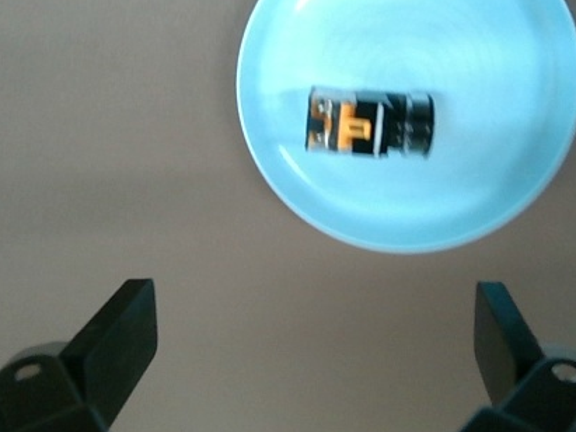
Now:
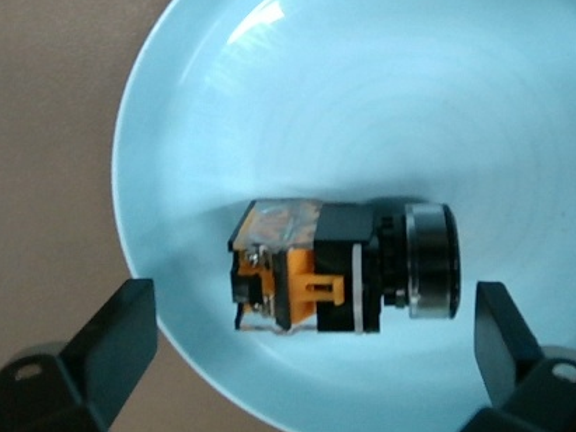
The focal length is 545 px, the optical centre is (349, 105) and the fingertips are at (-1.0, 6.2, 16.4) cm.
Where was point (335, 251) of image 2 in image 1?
[368, 107]
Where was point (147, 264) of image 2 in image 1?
[249, 114]
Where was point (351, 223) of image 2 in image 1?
[375, 96]
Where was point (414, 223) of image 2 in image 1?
[411, 102]
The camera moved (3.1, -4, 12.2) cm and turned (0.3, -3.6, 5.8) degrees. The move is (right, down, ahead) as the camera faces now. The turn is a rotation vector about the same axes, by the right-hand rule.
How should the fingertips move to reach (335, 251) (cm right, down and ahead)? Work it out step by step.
In image 1: (368, 107)
Lens distortion: small
With the camera's turn undone = (368, 107) rotated by (-0.3, 3.6, -5.8) degrees = (403, 106)
Disparity in y = 106 - 251 = -145 px
Pixels from centre = 106 - 105 = 1 px
Depth = (focal length × move down - pixels from centre × move ahead) / disparity = (545 × (-4) - 1 × 12.2) / (-145) = (-2180 - 12.2) / (-145) = -2192.2 / (-145) = 15.1 cm
Right of the camera = (x - centre x) × depth / focal length = (335 - 349) × 15.1 / 545 = -0.4 cm
Down from the camera = (y - centre y) × depth / focal length = (251 - 105) × 15.1 / 545 = 4.0 cm
Offset = (right, down, depth) - fingertips = (-0.4, 4.0, 15.1) - (-1.0, 6.2, 16.4) = (0.6, -2.2, -1.3) cm
If I closed now, would that point be between the fingertips? no
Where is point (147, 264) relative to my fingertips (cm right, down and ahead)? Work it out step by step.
In image 1: (249, 114)
Lens distortion: small
With the camera's turn undone = (249, 114) rotated by (-0.3, 3.6, -5.8) degrees = (286, 125)
Disparity in x = 286 - 147 = 139 px
Pixels from centre = 286 - 349 = -63 px
Depth = (focal length × move right - pixels from centre × move ahead) / disparity = (545 × 3.1 - (-63) × 12.2) / 139 = (1689.5 - (-768.6)) / 139 = 2458.1 / 139 = 17.7 cm
Right of the camera = (x - centre x) × depth / focal length = (147 - 349) × 17.7 / 545 = -6.6 cm
Down from the camera = (y - centre y) × depth / focal length = (264 - 105) × 17.7 / 545 = 5.2 cm
Offset = (right, down, depth) - fingertips = (-6.6, 5.2, 17.7) - (-1.0, 6.2, 16.4) = (-5.6, -1.0, 1.3) cm
If I closed now, would that point be between the fingertips? no
